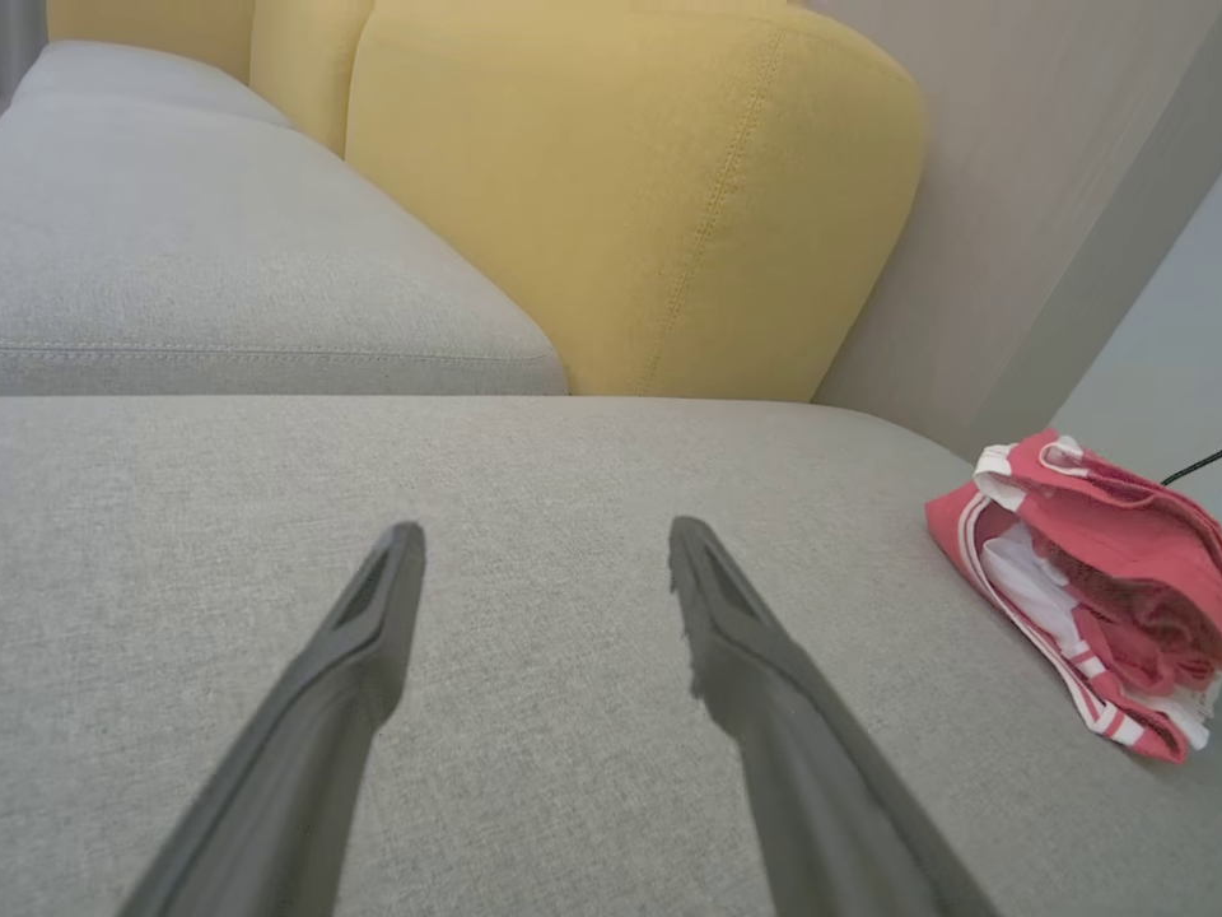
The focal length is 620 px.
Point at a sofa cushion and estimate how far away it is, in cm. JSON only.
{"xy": [41, 571], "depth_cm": 19.0}
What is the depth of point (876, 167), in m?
0.580
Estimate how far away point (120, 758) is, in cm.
14.9
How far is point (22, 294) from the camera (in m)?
0.405
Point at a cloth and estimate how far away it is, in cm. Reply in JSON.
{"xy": [1144, 609], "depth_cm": 27.8}
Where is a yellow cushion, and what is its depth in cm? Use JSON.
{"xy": [652, 150], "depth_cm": 56.8}
